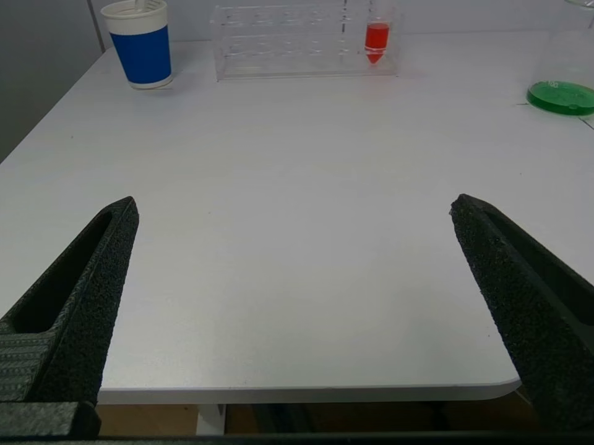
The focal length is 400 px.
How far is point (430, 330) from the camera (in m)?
0.234
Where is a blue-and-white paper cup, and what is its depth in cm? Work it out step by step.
Position in the image: (136, 26)
Edge pixels: (114, 46), (168, 42)
Size in the image = sqrt((168 - 114)^2 + (46 - 42)^2) = 54 px
Actual size: about 6.5 cm
Depth = focal length * actual size / size in the image = 400 * 6.5 / 54 = 48.1 cm
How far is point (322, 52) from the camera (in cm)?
53.0
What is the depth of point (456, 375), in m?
0.213
